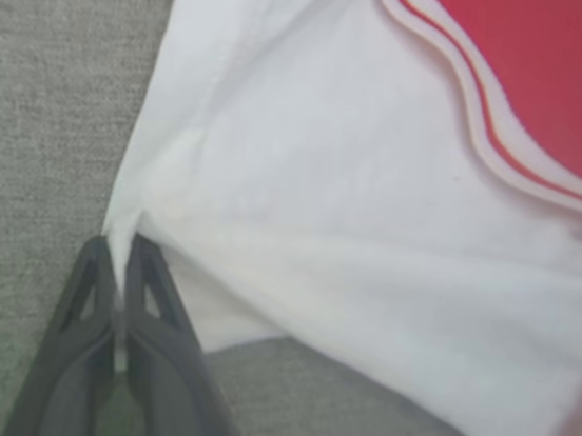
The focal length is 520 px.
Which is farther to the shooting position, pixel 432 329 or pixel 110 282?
pixel 432 329

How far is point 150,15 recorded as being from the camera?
110mm

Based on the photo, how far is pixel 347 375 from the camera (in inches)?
4.78

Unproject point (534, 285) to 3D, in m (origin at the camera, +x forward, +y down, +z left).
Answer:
(0.134, 0.015, -0.053)

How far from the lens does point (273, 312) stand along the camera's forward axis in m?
0.109

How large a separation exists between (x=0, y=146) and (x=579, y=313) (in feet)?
0.435

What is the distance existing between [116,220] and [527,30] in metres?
0.129

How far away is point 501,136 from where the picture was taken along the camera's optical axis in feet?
0.480

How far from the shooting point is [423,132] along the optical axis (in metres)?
0.137

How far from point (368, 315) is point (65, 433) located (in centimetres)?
7.5

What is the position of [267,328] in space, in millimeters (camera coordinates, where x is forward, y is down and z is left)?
(112, 23, 5)

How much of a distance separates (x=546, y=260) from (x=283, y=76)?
77 millimetres

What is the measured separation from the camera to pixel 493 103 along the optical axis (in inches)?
5.84

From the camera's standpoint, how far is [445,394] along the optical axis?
0.127 m

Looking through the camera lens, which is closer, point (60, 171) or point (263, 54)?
point (60, 171)

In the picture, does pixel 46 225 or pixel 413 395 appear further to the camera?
pixel 413 395

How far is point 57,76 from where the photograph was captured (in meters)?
0.097
